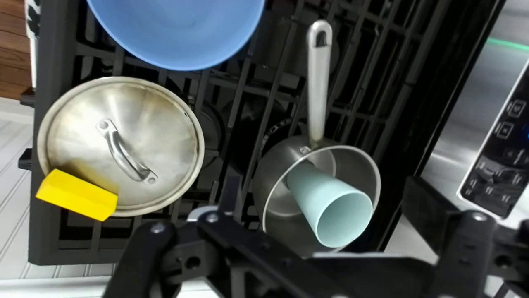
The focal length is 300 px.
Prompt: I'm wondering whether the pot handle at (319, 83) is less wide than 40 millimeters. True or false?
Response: True.

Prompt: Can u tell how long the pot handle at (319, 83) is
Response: 147 millimeters.

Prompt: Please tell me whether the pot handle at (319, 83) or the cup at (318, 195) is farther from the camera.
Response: The cup.

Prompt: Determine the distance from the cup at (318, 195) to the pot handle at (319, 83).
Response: 150 millimeters.

